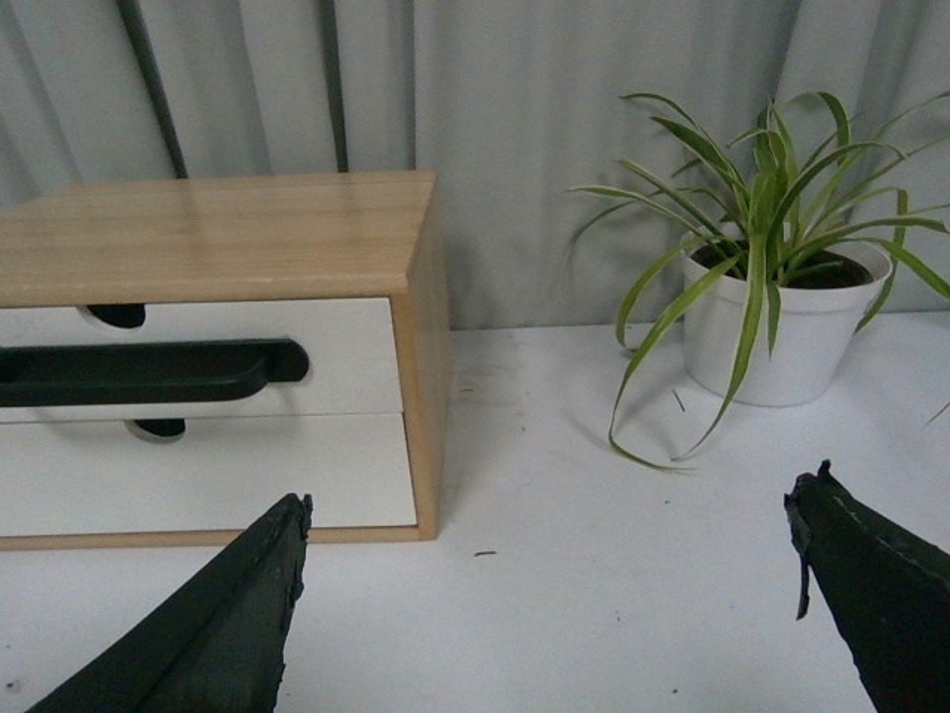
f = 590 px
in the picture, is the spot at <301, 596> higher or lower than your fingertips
lower
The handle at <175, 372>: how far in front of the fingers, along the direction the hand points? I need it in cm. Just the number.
21
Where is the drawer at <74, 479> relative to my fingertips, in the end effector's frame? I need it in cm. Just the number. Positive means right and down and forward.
(-29, 20, 23)
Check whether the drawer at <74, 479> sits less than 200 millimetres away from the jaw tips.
no
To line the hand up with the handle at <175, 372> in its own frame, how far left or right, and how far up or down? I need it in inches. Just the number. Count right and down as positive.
(-7, 4)
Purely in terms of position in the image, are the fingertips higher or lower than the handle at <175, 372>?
lower
